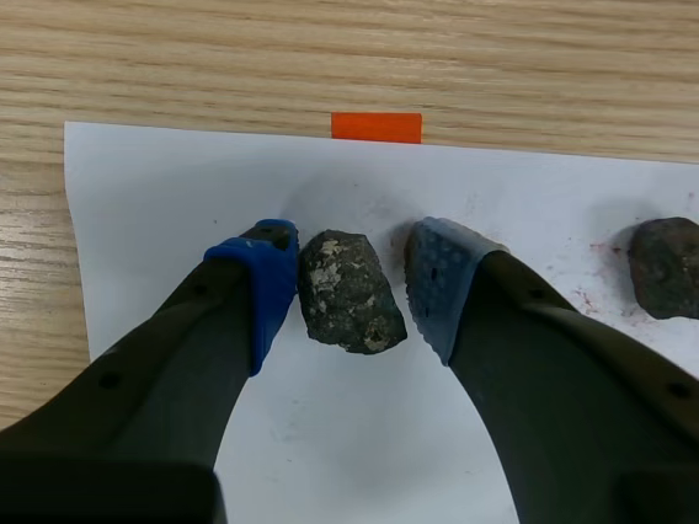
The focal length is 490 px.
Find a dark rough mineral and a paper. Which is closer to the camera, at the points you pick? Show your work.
Dark rough mineral: pixel (350, 311), depth ≈ 11.7 cm
Paper: pixel (339, 437), depth ≈ 13.9 cm
Depths: 11.7 < 13.9
Closer to the camera: dark rough mineral
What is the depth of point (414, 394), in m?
0.133
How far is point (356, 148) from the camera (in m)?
0.108
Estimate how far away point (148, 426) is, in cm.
7.1
